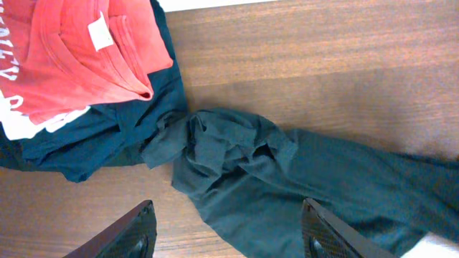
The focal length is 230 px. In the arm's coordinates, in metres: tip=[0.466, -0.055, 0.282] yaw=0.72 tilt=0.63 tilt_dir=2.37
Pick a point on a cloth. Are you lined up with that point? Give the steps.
Cloth: pixel (251, 168)
Going straight down, the gripper lands at: (238, 180)
Gap right in the image ≈ 0.020 m
Gap up in the image ≈ 0.020 m
Image right, in the arm's axes = (cos(yaw), sin(yaw)) = (cos(0.72), sin(0.72)) = (0.752, 0.659)
Image up, in the arm's axes = (-sin(yaw), cos(yaw)) = (-0.659, 0.752)
Move = gap right × image right + gap up × image up = 0.020 × (0.752, 0.659) + 0.020 × (-0.659, 0.752) = (0.002, 0.028) m
Goal = tip + move = (0.466, -0.055) + (0.002, 0.028) = (0.468, -0.027) m
Distance to move = √(0.002² + 0.028²) = 0.028 m
Lined up (within 0.02 m)? 0.028 ≥ 0.02, so no
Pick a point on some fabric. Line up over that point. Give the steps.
Fabric: pixel (97, 142)
Going straight down, the gripper lands at: (238, 180)
Gap right in the image ≈ -0.203 m
Gap up in the image ≈ 0.053 m
Image right, in the arm's axes = (cos(yaw), sin(yaw)) = (cos(0.72), sin(0.72)) = (0.752, 0.659)
Image up, in the arm's axes = (-sin(yaw), cos(yaw)) = (-0.659, 0.752)
Move = gap right × image right + gap up × image up = -0.203 × (0.752, 0.659) + 0.053 × (-0.659, 0.752) = (-0.188, -0.094) m
Goal = tip + move = (0.466, -0.055) + (-0.188, -0.094) = (0.278, -0.149) m
Distance to move = √((-0.188)² + (-0.094)²) = 0.210 m
Lined up to begin with (within 0.02 m)? 0.210 ≥ 0.02, so no
